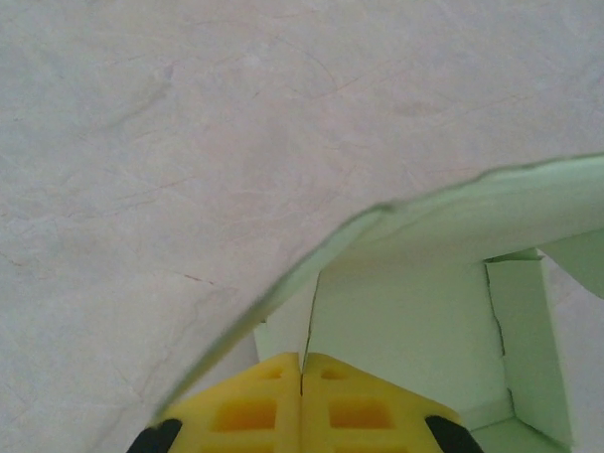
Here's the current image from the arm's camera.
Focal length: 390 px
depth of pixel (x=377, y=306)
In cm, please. 21.5 centimeters.
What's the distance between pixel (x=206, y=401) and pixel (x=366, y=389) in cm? 2.9 centimeters.
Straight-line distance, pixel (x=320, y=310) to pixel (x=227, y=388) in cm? 13.9 centimeters.
